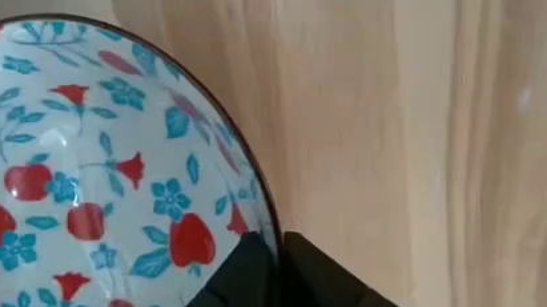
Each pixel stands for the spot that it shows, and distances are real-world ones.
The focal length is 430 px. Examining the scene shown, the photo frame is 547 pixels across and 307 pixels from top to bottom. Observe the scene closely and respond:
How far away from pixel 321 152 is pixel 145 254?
0.068m

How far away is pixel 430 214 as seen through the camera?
0.152 m

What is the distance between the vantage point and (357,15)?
0.137 meters

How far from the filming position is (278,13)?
0.140 meters

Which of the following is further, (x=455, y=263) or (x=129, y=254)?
(x=455, y=263)

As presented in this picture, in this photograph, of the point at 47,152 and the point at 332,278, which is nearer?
the point at 332,278

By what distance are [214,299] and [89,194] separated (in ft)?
0.258

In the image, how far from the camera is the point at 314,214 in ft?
0.520

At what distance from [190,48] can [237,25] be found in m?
0.018

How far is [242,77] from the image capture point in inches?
5.82

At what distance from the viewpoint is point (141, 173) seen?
123 mm

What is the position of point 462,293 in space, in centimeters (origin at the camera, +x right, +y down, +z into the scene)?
(6.8, 5.1, 15.9)

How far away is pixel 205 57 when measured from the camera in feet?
0.484

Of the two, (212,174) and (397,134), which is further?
(397,134)

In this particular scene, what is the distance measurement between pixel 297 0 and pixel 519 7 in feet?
0.205

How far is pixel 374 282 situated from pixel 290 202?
1.73 inches

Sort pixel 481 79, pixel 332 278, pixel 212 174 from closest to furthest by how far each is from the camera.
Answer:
1. pixel 332 278
2. pixel 212 174
3. pixel 481 79

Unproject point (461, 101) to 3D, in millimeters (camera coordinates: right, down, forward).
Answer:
(58, -16, 140)

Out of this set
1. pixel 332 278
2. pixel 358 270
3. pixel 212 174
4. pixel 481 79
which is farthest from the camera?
pixel 358 270

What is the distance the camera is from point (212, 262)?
12.0 centimetres

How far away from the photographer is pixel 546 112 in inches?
5.36

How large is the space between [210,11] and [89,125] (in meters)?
0.055

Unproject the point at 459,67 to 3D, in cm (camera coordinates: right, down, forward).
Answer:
(5.6, -2.6, 13.7)
